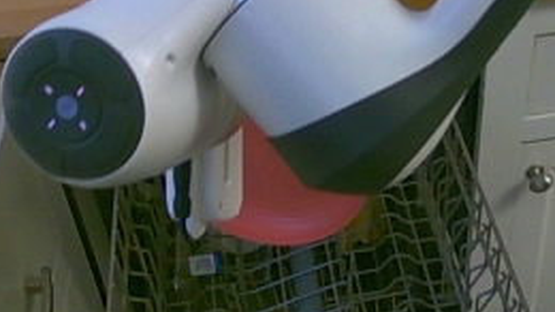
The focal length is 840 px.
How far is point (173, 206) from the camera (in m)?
0.538
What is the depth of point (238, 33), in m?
0.400
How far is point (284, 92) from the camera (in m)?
0.401
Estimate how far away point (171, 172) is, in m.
0.538
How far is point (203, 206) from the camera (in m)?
0.556
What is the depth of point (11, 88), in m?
0.382
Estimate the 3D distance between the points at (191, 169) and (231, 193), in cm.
6.1
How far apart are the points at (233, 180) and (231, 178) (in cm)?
0.7
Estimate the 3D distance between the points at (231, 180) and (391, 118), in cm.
24.5
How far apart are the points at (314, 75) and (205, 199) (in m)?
0.196
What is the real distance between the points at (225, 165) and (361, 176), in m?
0.207
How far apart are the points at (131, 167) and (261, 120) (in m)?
0.066
